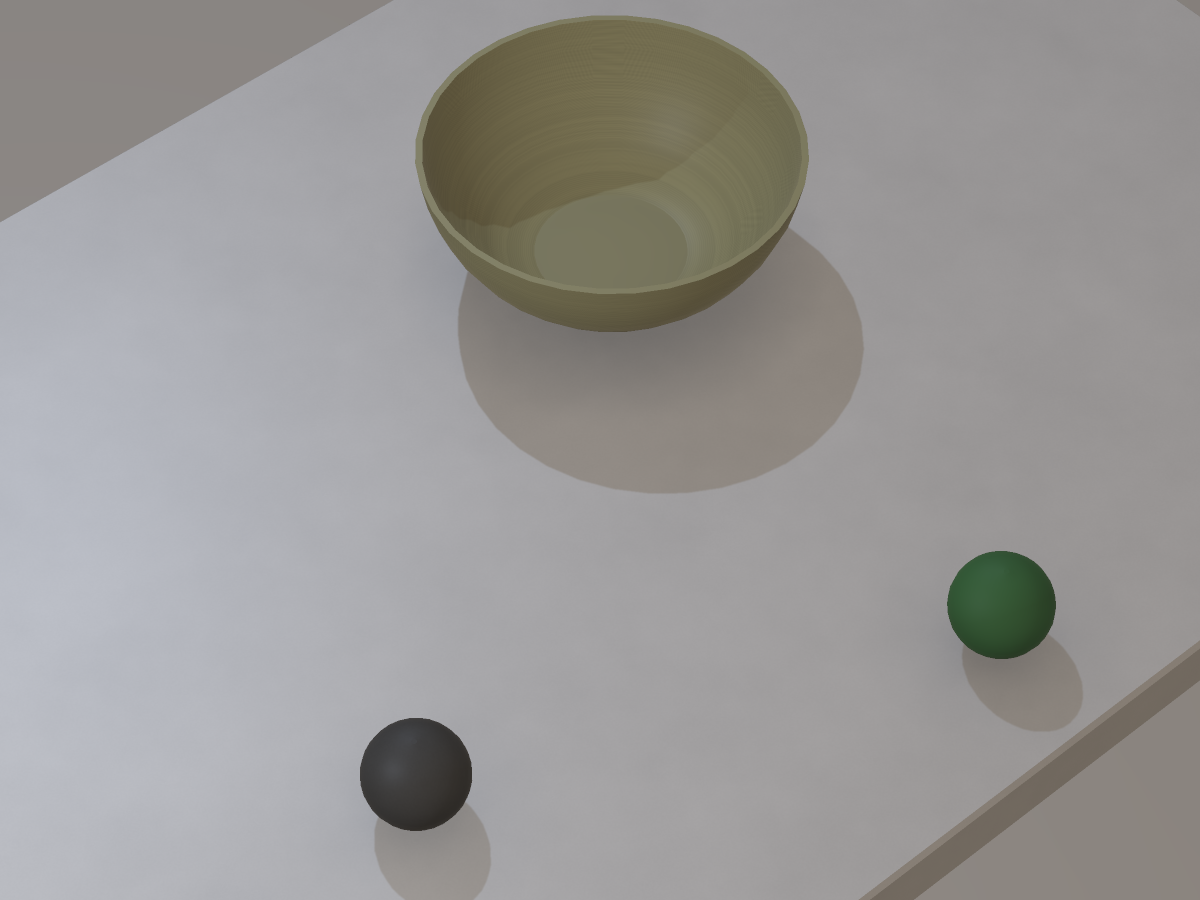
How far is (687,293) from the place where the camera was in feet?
4.696

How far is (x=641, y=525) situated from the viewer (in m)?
1.426

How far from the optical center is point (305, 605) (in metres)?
1.399

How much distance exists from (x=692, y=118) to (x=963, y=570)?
0.912 feet

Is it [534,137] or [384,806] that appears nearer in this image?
[384,806]

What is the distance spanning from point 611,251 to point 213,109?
0.668 feet

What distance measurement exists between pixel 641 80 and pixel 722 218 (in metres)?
0.074

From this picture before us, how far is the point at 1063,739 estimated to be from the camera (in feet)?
4.455

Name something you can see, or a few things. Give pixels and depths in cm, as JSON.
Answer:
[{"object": "ball", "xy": [1001, 604], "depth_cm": 135.2}]

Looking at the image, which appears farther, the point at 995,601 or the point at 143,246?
the point at 143,246

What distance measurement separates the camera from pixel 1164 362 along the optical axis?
148.6 centimetres

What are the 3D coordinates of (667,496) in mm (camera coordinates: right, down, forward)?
(28, 19, 1436)

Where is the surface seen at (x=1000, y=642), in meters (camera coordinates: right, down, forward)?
(0.157, 0.075, 1.357)

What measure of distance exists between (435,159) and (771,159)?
0.480 feet

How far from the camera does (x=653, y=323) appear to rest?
4.766 feet

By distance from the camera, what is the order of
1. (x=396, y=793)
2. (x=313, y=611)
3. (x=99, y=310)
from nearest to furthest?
(x=396, y=793), (x=313, y=611), (x=99, y=310)

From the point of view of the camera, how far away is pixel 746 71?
1.513 m

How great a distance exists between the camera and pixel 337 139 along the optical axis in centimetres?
157.1
